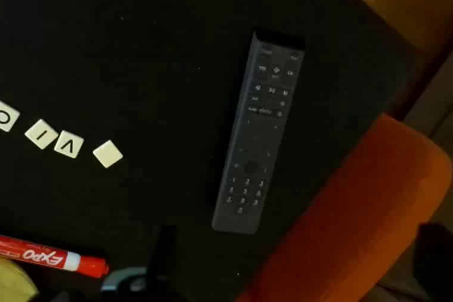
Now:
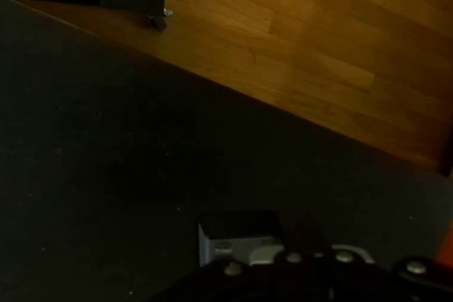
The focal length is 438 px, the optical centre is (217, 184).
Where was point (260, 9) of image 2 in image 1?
out of view
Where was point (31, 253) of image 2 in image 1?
[146, 21]
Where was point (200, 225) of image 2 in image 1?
[255, 32]
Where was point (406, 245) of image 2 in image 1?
[375, 85]
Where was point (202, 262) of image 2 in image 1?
[251, 57]
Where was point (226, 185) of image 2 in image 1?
[277, 9]
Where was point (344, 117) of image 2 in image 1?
hidden
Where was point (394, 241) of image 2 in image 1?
[369, 81]
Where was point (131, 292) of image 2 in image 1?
[199, 67]
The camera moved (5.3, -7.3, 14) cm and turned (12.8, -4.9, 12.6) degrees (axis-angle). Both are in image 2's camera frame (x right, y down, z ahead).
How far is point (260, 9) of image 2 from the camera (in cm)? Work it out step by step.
Same point in image 1: out of view, so can't triangulate
Depth ≈ 114.5 cm
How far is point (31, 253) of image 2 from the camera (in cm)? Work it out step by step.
Same point in image 1: (146, 21)
Lens distortion: small
Without the rotation = (146, 21) rotated by (-12.8, 4.9, -12.6) degrees = (165, 140)
Shift in x = 165 − 31 = 134 px
Pixels from centre = 165 − 217 = -52 px
Depth = (focal length × move right − pixels from centre × move ahead) ÷ shift = (438 × 5.3 − (-52) × 14) ÷ 134 = (2321.4 − (-728)) ÷ 134 = 3049.4 ÷ 134 = 22.8 cm
